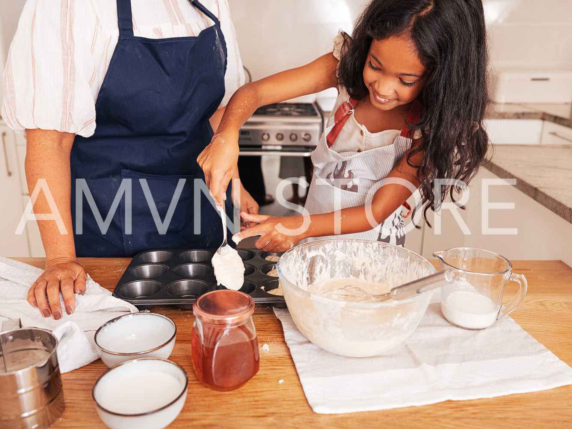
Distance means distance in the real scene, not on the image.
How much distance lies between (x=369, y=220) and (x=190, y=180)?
55 centimetres

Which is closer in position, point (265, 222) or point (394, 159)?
point (265, 222)

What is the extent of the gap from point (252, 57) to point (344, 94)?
1.63 metres

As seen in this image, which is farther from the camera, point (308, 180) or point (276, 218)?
point (308, 180)

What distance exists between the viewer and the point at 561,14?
9.43 ft

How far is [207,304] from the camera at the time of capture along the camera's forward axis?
28.3 inches

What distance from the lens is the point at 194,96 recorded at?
4.41 ft

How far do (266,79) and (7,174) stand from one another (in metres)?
1.83

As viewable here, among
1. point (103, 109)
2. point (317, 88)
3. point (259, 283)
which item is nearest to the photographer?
point (259, 283)

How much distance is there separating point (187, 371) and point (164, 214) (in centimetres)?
68

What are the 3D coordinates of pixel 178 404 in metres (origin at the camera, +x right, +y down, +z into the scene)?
(-0.14, 0.25, 0.60)

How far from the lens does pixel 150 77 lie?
1236 mm

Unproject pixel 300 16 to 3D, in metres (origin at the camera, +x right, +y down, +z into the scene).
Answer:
(0.09, -1.20, 2.80)

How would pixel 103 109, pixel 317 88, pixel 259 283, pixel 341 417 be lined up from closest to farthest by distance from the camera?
pixel 341 417
pixel 259 283
pixel 103 109
pixel 317 88

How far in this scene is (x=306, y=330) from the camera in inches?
30.8

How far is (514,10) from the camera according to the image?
9.33ft

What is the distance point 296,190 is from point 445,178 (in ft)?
4.55

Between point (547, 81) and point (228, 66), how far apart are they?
230 cm

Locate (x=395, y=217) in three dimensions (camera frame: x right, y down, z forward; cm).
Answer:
(35, 1, 148)

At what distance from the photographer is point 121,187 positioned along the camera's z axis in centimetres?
130

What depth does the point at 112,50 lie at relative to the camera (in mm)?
1163

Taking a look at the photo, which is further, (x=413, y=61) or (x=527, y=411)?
(x=413, y=61)

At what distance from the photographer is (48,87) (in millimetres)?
1011
